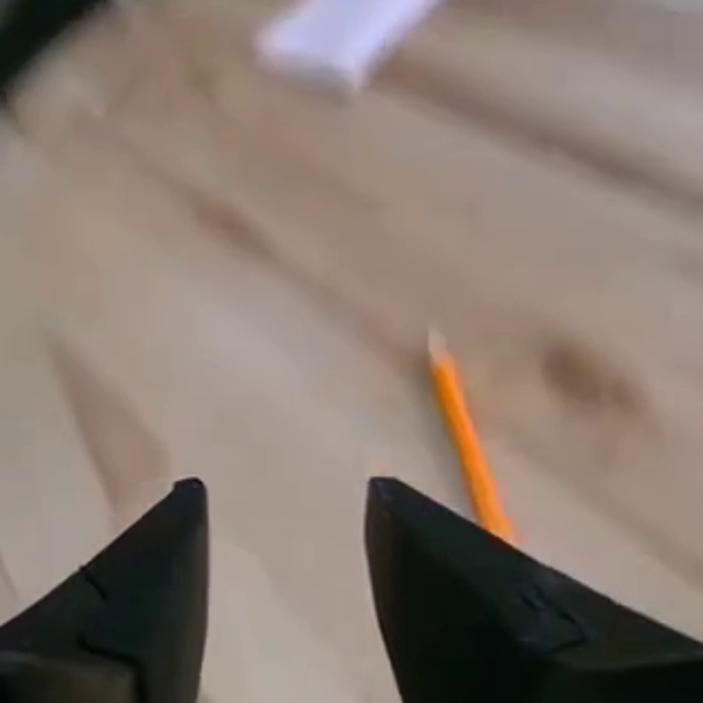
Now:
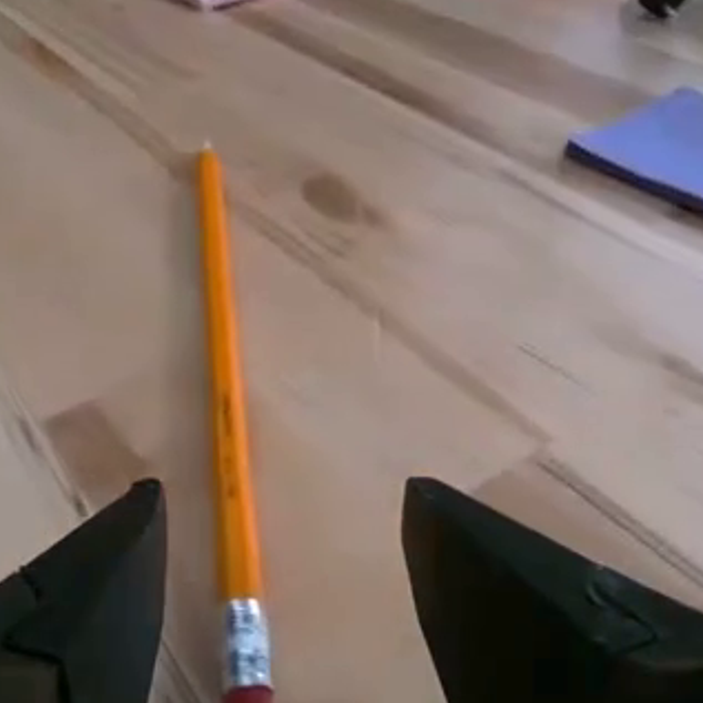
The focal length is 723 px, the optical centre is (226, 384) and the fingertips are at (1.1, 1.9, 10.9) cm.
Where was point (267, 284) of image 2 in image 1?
[541, 523]
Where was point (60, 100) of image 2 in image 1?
[267, 289]
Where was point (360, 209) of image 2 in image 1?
[606, 386]
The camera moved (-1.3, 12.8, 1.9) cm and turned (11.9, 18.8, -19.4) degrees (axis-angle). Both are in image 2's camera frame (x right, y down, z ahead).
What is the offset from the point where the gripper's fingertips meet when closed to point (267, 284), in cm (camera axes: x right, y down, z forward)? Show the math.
Same point in image 1: (541, 523)
Lens distortion: small
Without the rotation = (541, 523) rotated by (-11.9, -18.8, 19.4) degrees = (215, 729)
Parallax in y = 729 - 284 = 445 px
Pixels from centre = 729 - 384 = 345 px
Depth = (focal length · move down - pixels from centre · move ahead) / parallax = (723 · 12.8 - 345 · 1.9) / 445 = (9254.4 - 655.5) / 445 = 8598.9 / 445 = 19.3 cm
Right of the camera = (x - centre x) · depth / focal length = (267 - 226) · 19.3 / 723 = 1.1 cm
Down from the camera = (y - centre y) · depth / focal length = (284 - 384) · 19.3 / 723 = -2.7 cm
From the fingertips = (right, down, depth) - fingertips = (1.1, -2.7, 19.3) - (1.1, 1.9, 10.9) = (0.0, -4.6, 8.4) cm
Is that point where the fingertips would close? no
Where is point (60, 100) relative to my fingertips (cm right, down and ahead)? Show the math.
Same point in image 1: (267, 289)
Lens distortion: small
Without the rotation = (267, 289) rotated by (-11.9, -18.8, 19.4) degrees = (34, 416)
Parallax in y = 416 - 100 = 316 px
Pixels from centre = 416 - 384 = 32 px
Depth = (focal length · move down - pixels from centre · move ahead) / parallax = (723 · 12.8 - 32 · 1.9) / 316 = (9254.4 - 60.8) / 316 = 9193.6 / 316 = 29.1 cm
Right of the camera = (x - centre x) · depth / focal length = (60 - 226) · 29.1 / 723 = -6.7 cm
Down from the camera = (y - centre y) · depth / focal length = (100 - 384) · 29.1 / 723 = -11.4 cm
From the fingertips = (right, down, depth) - fingertips = (-6.7, -11.4, 29.1) - (1.1, 1.9, 10.9) = (-7.8, -13.3, 18.2) cm
Is that point where the fingertips would close? no
